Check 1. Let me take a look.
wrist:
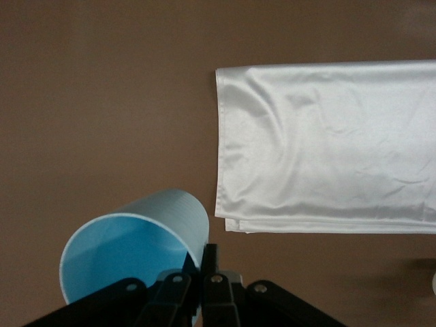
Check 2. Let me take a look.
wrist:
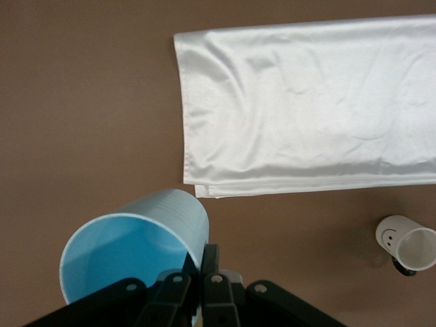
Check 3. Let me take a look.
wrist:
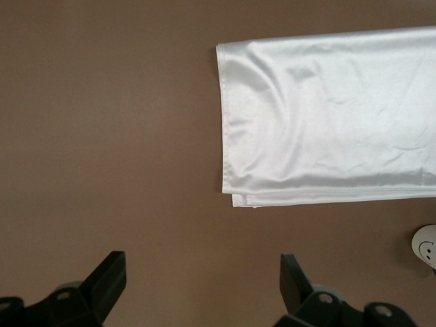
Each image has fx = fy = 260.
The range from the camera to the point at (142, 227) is 61.6 cm.
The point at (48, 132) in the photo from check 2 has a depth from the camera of 57.7 cm.
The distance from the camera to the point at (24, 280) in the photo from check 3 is 64.7 cm.
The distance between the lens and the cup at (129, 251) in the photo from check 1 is 18.0 cm.
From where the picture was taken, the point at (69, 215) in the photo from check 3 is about 61.7 cm away.
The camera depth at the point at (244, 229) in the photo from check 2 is 61.8 cm.
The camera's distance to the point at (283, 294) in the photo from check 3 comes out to 14.0 cm.
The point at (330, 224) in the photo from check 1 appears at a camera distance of 56.4 cm.
